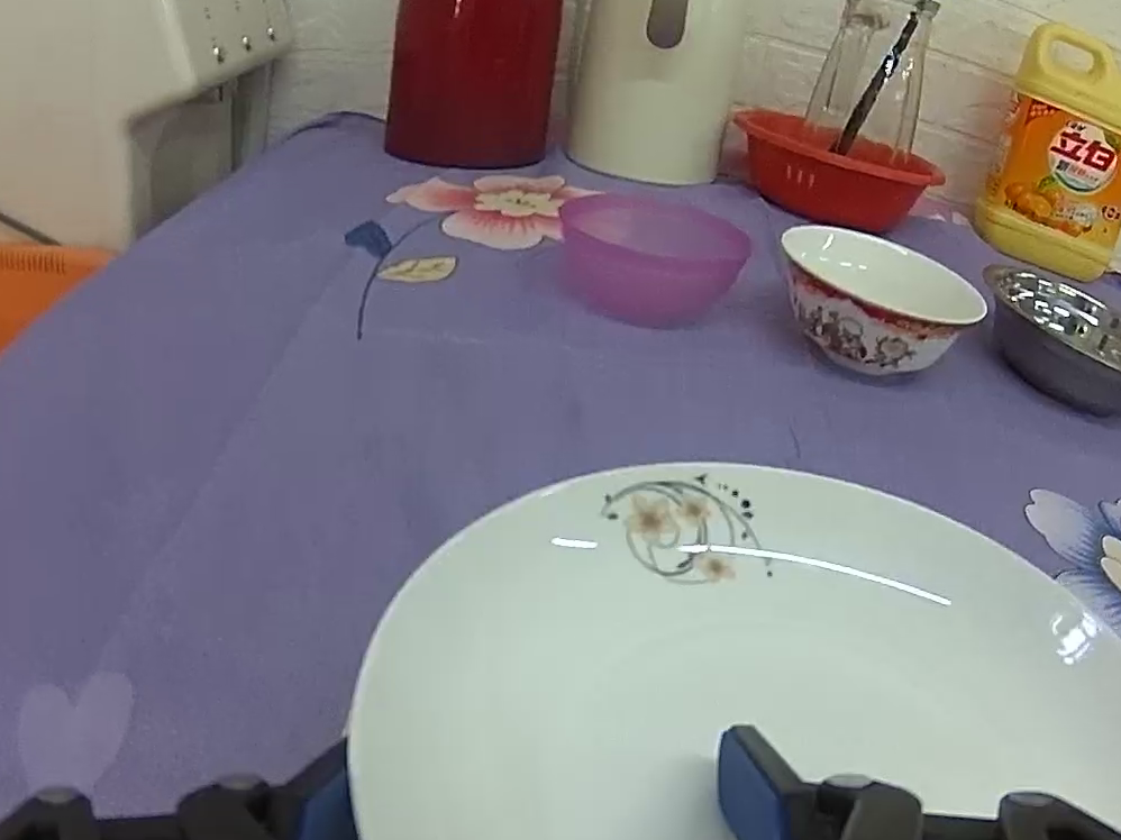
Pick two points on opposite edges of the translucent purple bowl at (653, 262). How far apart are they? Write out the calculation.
Actual span ≈ 8.5 cm
Opposite edges: (564, 250), (738, 274)
Span in the image = √((738 - 564)² + (274 - 250)²) = 176 px
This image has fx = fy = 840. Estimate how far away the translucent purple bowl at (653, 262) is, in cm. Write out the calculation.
Depth = focal length × actual span / span in the image = 840 × 8.5 / 176 = 40.6 cm
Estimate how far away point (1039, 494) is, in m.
0.356
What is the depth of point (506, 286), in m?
0.418
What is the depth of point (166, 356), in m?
0.322
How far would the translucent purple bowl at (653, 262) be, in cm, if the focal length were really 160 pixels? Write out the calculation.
Depth = focal length × actual span / span in the image = 160 × 8.5 / 176 = 7.7 cm
